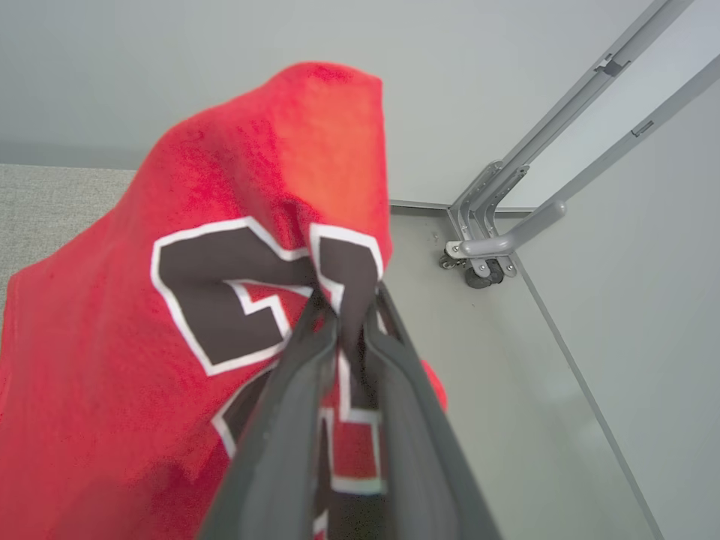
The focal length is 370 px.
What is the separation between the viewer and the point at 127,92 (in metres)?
0.488

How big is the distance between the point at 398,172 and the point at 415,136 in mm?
89

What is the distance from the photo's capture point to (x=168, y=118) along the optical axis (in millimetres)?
538

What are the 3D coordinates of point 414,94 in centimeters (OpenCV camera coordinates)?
(9.2, -29.9, 62.5)

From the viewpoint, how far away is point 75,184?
0.957 feet

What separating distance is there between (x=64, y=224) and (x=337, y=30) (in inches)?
16.81

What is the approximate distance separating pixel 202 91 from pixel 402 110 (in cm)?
32.8

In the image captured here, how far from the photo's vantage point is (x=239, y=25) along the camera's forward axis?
46.1 centimetres

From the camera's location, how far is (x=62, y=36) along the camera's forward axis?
1.342 feet

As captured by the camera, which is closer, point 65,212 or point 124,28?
point 65,212

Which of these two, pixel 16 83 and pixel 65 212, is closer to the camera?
pixel 65 212

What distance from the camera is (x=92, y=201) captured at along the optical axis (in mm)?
285

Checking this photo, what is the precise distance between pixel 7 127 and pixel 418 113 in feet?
2.045

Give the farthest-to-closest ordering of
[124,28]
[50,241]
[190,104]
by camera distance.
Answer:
1. [190,104]
2. [124,28]
3. [50,241]

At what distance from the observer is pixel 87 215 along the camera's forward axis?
275mm

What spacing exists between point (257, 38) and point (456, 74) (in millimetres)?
320

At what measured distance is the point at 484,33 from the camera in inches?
21.31

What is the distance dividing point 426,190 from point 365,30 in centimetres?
39.2

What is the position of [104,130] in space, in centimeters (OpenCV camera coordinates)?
(-37.6, -20.5, 52.5)

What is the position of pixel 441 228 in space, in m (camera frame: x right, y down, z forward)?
(0.188, -0.098, 0.857)

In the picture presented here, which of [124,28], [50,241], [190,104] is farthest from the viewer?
[190,104]

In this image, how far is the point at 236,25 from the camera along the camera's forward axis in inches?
18.12
